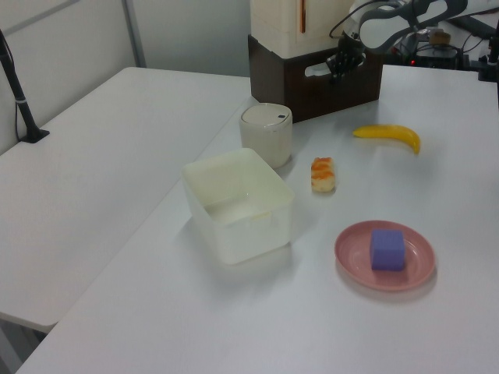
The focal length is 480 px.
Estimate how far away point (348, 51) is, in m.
1.292
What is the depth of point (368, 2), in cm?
116.0
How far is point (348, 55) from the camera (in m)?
1.331
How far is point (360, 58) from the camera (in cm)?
136.5
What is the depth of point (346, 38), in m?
1.273
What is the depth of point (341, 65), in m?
1.352
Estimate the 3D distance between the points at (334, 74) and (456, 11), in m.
0.462
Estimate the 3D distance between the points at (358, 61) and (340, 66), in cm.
5.8
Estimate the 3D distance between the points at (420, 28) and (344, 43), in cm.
28.5
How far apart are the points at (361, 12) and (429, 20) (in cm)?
22.6
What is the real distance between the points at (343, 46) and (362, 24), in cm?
18.5
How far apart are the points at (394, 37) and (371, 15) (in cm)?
7.5
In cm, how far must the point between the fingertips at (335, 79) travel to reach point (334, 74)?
2.9
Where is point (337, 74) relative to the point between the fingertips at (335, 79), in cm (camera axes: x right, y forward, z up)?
-0.1, -3.1, 0.9
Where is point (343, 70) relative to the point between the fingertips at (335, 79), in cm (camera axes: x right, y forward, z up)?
1.5, -4.1, 1.8
